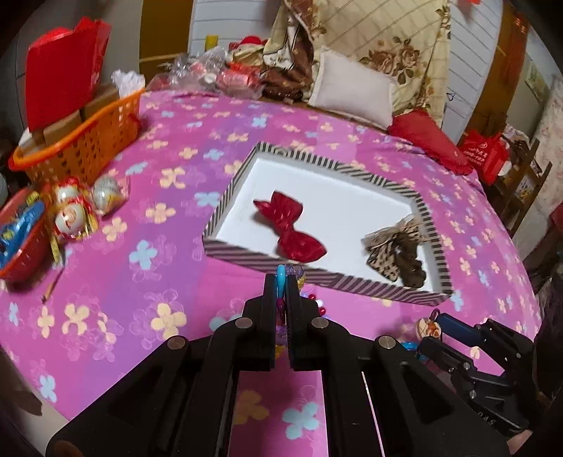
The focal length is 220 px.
The spot at column 136, row 207 — depth? Tell me briefly.
=> That's 267 mm.
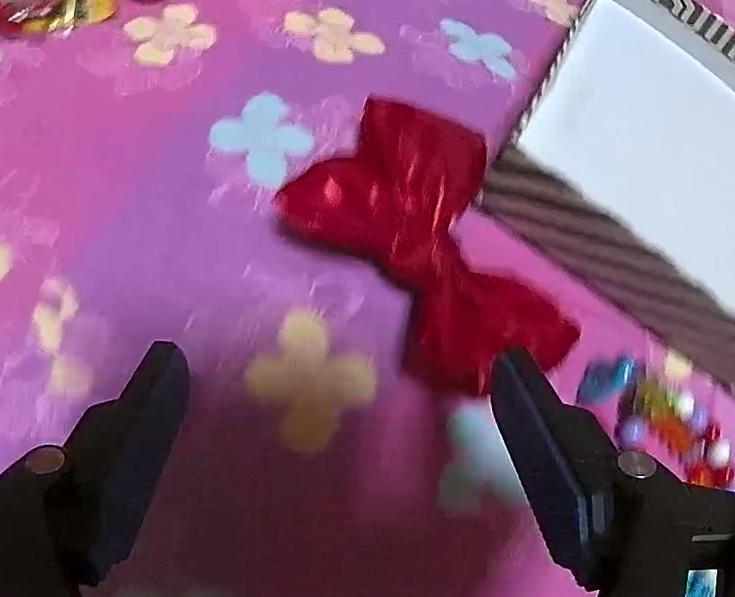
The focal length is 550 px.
The spot at column 181, row 96 — depth? Tell me briefly.
=> That's 192 mm.
